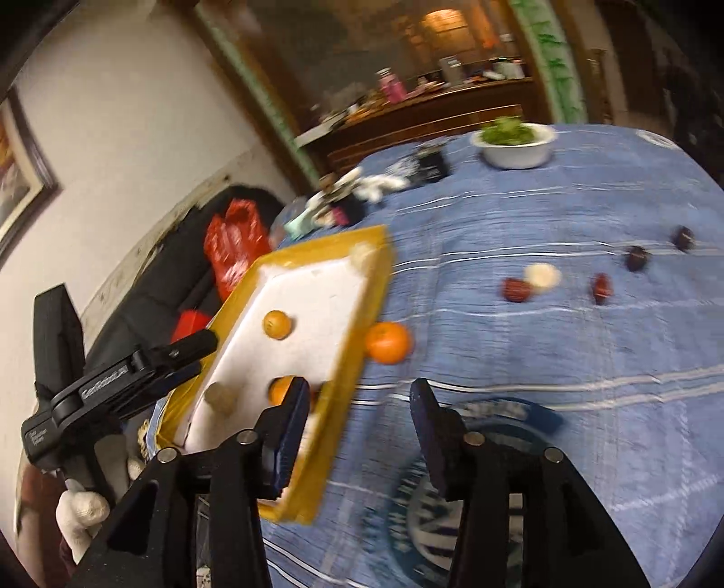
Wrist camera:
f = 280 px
Tell me how far into the scene the surface at (355, 517) sits, measured from the camera. (in cm) Round it.
Answer: Approximately 15 centimetres.
Estimate the distance from the camera to the surface at (435, 85). (in cm) Round it.
Answer: The camera is 95 centimetres from the surface at (435, 85).
From where this photo was taken, how far away is the surface at (214, 189)? (in cm) Round it.
Answer: Maybe 137 centimetres.
From where this photo was taken, how far away is the surface at (196, 181)? (in cm) Round it.
Answer: About 128 centimetres.
